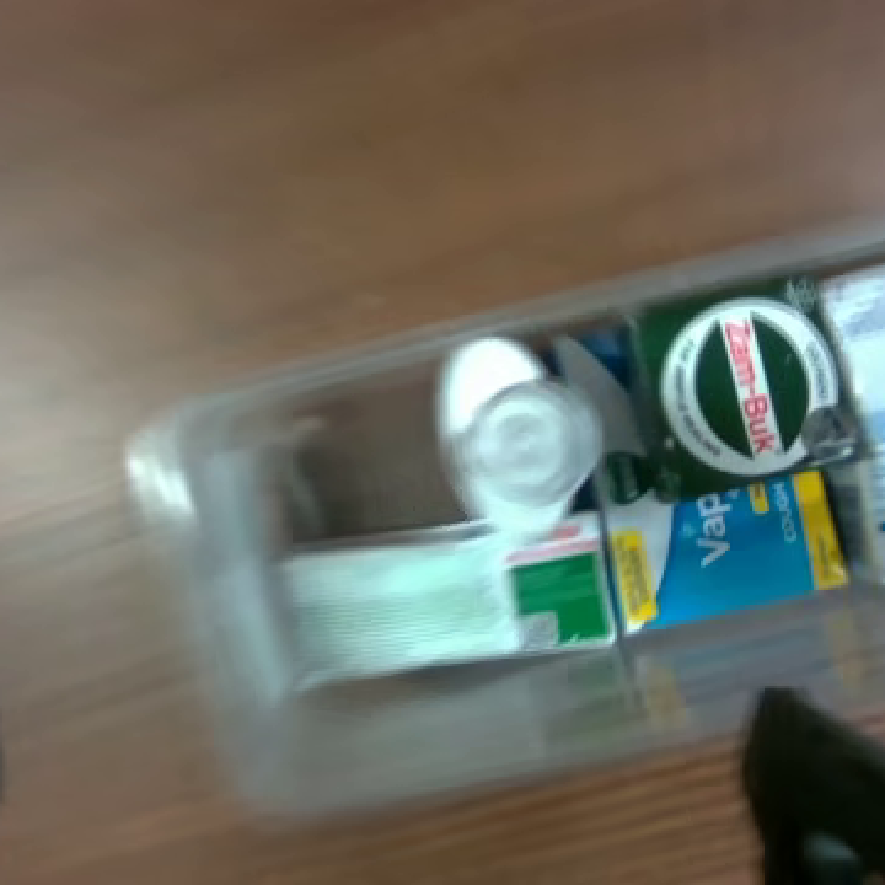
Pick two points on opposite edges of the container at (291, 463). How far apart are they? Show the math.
Physical span ≈ 19.1 cm
Opposite edges: (635, 273), (740, 721)
Span in the image = sqrt((740 - 635)^2 + (721 - 273)^2) = 460 px
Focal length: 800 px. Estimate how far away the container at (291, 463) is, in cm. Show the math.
Depth = focal length * physical span / span in the image = 800 * 19.1 / 460 = 33.2 cm
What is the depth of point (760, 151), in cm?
32.3
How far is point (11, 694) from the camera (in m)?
0.360
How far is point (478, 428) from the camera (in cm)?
21.8
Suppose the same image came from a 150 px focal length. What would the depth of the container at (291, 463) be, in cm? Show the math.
Depth = focal length * physical span / span in the image = 150 * 19.1 / 460 = 6.2 cm
